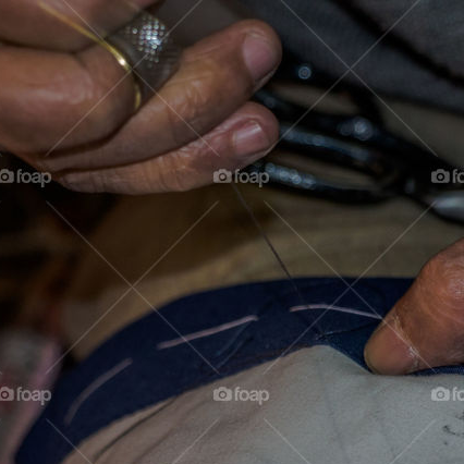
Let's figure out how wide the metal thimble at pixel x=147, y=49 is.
~0.02 m
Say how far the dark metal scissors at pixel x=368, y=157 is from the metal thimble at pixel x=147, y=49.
~0.11 m
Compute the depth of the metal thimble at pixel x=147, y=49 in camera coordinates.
~0.31 m
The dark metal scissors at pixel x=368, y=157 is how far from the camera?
~0.39 m
